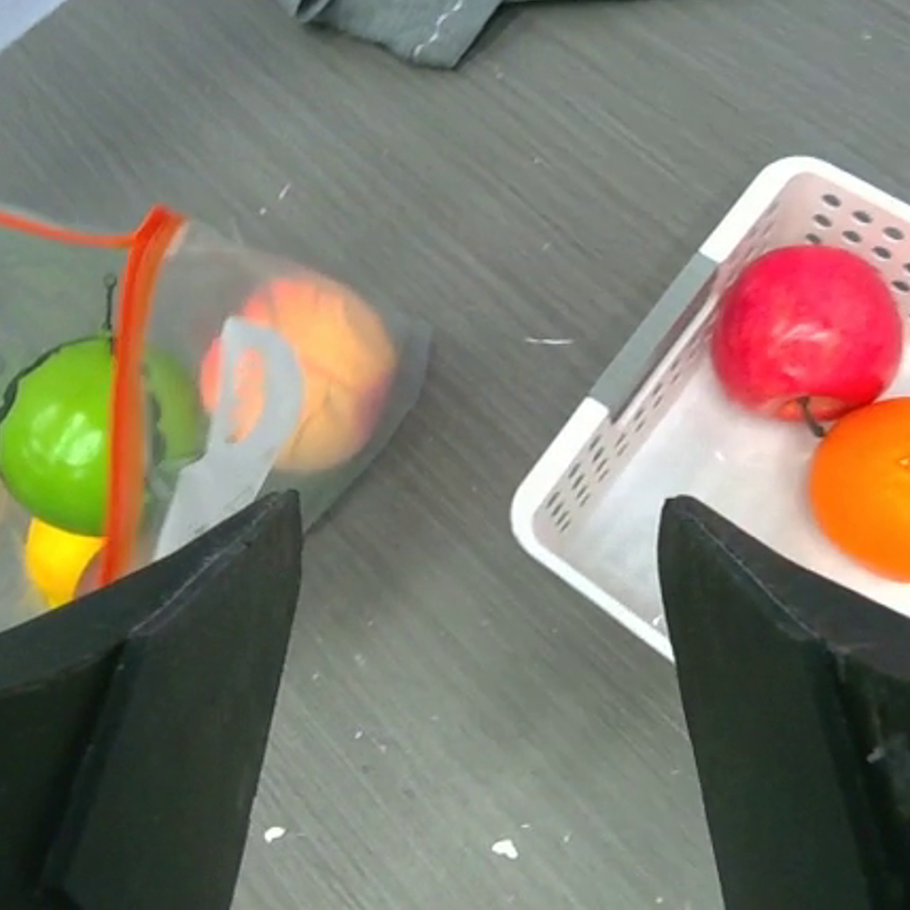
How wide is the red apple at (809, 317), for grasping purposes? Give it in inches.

3.0 in.

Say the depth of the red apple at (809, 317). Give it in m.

0.338 m.

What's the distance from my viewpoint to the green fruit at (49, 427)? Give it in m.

0.306 m.

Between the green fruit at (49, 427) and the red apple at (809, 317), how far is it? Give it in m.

0.298 m.

